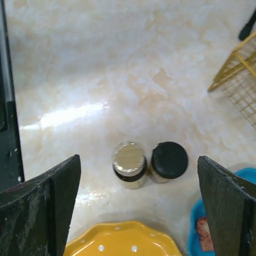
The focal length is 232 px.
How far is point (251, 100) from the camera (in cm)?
38.5
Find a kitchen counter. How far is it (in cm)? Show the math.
Position in the image: (95, 70)
Edge pixels: (20, 135), (237, 110)
Span in the image = √((237 − 20)² + (135 − 110)²) = 218 px
True span ≈ 34.9 cm
Depth = focal length × true span / span in the image = 232 × 34.9 / 218 = 37.1 cm
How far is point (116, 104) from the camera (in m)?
0.375
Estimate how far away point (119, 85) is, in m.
0.385
